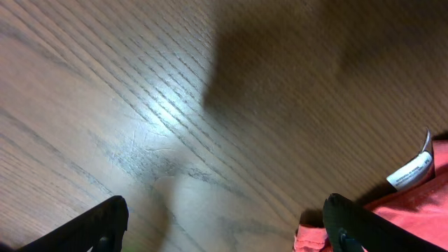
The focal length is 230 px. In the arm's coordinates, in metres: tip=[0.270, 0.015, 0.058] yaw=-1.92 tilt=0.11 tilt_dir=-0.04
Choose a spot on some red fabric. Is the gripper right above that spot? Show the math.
Red fabric: at (414, 207)
Where the gripper would land: (227, 139)
Error right in the picture ≈ 0.125 m
Error up in the picture ≈ -0.036 m
Picture right, in the arm's axes = (cos(yaw), sin(yaw)) = (cos(-1.92), sin(-1.92)) = (-0.342, -0.940)
Picture up, in the arm's axes = (-sin(yaw), cos(yaw)) = (0.940, -0.342)
Move = error right × picture right + error up × picture up = 0.125 × (-0.342, -0.940) + (-0.036) × (0.940, -0.342) = (-0.077, -0.105) m
Target = tip + move = (0.270, 0.015) + (-0.077, -0.105) = (0.193, -0.090) m
Distance to move = √((-0.077)² + (-0.105)²) = 0.130 m
Lined up (within 0.02 m)? 0.130 ≥ 0.02, so no
